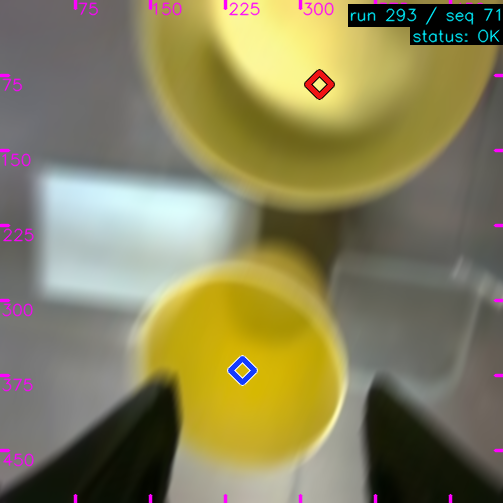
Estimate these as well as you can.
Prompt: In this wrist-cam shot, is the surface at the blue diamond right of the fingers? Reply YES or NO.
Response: NO

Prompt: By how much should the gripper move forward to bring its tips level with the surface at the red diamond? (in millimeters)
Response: 140 mm

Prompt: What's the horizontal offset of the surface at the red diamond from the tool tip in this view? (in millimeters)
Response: right: 23 mm

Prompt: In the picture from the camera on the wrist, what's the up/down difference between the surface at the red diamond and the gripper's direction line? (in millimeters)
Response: up: 55 mm

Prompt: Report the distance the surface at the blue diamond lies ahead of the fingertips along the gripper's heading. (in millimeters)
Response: 108 mm

